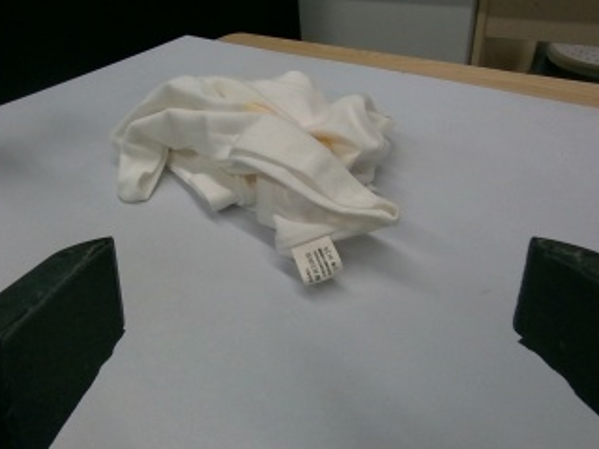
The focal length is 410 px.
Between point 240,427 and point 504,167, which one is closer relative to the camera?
point 240,427

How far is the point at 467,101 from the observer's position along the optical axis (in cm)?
35.5

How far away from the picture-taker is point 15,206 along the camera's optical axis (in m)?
0.306

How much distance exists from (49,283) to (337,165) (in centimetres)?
17.3

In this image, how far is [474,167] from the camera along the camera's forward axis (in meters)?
0.277

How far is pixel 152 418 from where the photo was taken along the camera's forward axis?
0.541 ft

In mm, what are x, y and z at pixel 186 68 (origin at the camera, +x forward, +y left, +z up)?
(524, 148, 205)

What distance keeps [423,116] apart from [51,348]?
0.331m

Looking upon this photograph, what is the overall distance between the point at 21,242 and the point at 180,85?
0.154 metres

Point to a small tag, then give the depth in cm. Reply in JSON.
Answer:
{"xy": [315, 259], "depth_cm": 20.6}

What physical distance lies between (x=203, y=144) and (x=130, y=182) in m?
0.068

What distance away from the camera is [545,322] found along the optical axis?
0.083 m

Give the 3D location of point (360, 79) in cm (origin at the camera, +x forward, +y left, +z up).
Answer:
(42.0, -6.2, 14.9)

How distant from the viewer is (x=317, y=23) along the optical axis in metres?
1.380

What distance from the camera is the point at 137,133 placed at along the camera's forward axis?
0.300 m

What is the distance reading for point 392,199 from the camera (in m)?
0.259

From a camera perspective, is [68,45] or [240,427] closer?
[240,427]

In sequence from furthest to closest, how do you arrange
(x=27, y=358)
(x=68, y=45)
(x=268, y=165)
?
(x=68, y=45)
(x=268, y=165)
(x=27, y=358)
